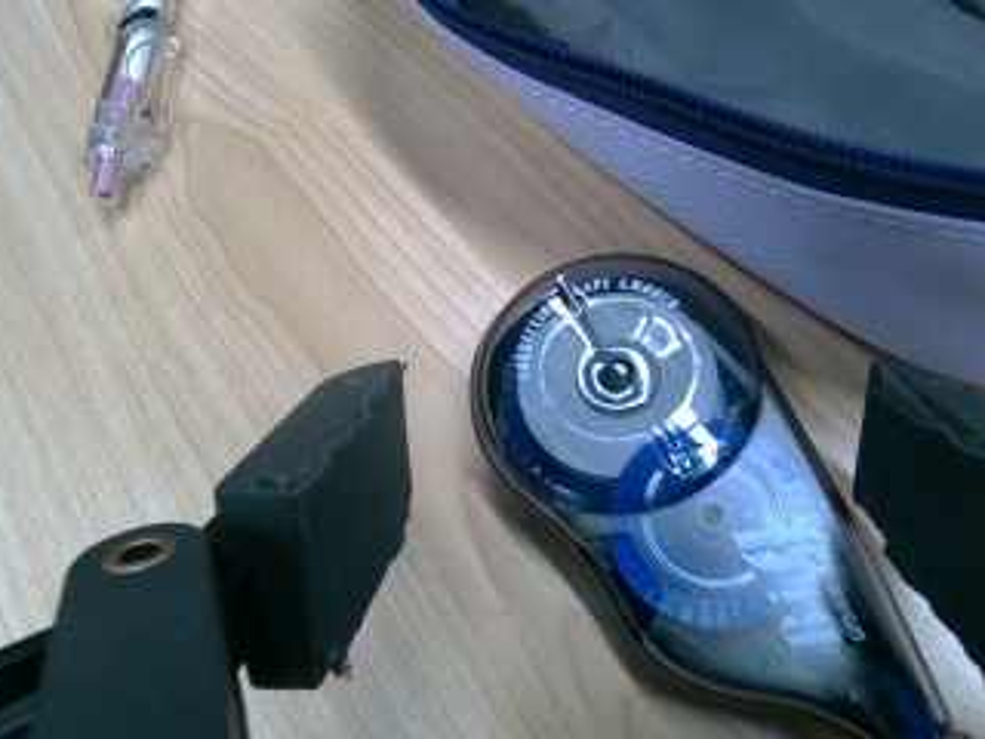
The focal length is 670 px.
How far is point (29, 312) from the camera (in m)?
0.151
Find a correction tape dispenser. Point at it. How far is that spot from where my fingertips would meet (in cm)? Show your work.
Where the fingertips would meet: pixel (633, 408), depth ≈ 11.2 cm
Correction tape dispenser: pixel (669, 475), depth ≈ 10.2 cm
Forward = object depth - fingertip depth = 10.2 - 11.2 = -1.0 cm
Right of the fingertips ≈ 0.5 cm
Down from the fingertips ≈ 1.0 cm
Distance = √(forward² + right² + down²) = √((-1.0)² + 0.5² + 1.0²) = 1.5 cm
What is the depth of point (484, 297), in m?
0.138
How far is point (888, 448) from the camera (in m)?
0.083
